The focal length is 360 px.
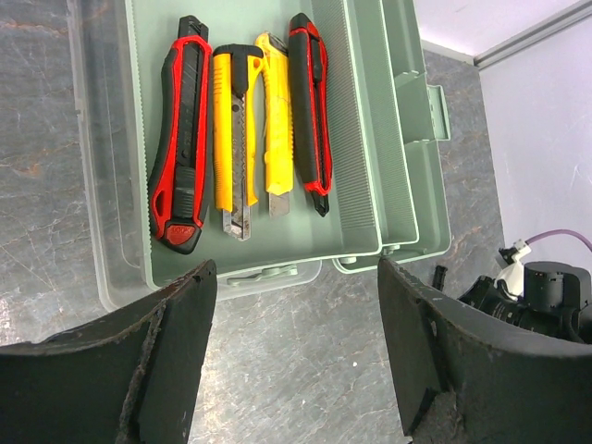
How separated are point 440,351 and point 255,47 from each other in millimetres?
252

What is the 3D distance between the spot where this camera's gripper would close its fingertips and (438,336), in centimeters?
7.3

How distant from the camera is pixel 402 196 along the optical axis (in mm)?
407

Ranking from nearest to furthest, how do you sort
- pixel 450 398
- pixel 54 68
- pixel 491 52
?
1. pixel 450 398
2. pixel 54 68
3. pixel 491 52

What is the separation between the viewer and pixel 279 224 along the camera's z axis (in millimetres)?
279

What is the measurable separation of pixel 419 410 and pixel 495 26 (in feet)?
2.845

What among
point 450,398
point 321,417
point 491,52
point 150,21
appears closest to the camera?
point 450,398

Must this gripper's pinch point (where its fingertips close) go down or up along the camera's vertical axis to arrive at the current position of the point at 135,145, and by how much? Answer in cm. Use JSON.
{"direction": "up", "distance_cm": 6.3}

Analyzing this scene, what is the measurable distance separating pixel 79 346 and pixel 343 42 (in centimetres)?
28.9

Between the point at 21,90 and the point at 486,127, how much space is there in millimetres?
838

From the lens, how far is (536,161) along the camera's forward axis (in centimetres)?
77.3

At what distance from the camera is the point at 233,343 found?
1.458 ft

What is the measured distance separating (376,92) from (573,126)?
54.5cm

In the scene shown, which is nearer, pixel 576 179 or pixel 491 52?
pixel 576 179

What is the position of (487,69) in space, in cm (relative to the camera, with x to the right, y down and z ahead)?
(43.6, -36.0, 84.3)

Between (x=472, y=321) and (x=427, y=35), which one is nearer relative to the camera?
(x=472, y=321)

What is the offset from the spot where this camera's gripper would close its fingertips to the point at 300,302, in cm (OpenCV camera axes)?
(0.0, 8.9, 35.2)

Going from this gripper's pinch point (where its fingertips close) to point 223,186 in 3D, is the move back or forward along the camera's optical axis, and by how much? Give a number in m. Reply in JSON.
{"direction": "forward", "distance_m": 0.094}

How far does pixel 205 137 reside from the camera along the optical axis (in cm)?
24.1

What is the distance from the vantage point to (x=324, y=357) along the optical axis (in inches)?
20.14

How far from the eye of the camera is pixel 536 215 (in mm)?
779

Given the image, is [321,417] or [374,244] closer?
[374,244]

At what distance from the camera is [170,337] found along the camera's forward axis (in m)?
0.097

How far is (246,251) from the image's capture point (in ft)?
0.857

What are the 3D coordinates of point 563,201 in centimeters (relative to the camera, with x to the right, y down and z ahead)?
(53.8, -4.5, 73.6)

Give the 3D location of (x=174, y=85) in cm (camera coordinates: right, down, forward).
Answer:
(-8.3, -9.0, 23.5)

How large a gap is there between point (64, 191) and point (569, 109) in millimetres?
880
